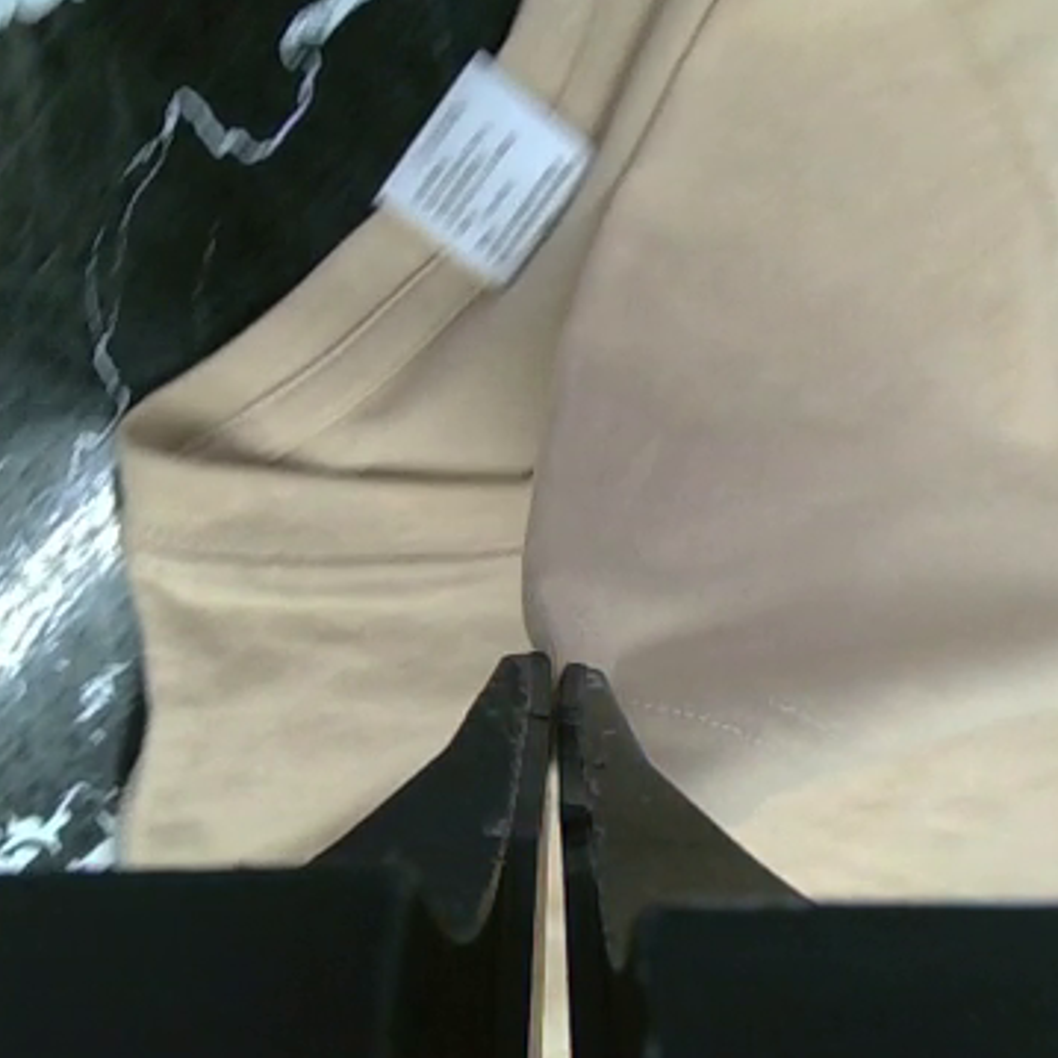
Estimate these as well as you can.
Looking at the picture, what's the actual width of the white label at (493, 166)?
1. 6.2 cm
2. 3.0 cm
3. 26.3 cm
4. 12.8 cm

2

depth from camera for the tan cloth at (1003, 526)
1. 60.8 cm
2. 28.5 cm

2

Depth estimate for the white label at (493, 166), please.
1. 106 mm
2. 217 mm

2

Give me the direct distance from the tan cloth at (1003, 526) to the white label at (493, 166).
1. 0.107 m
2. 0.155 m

2

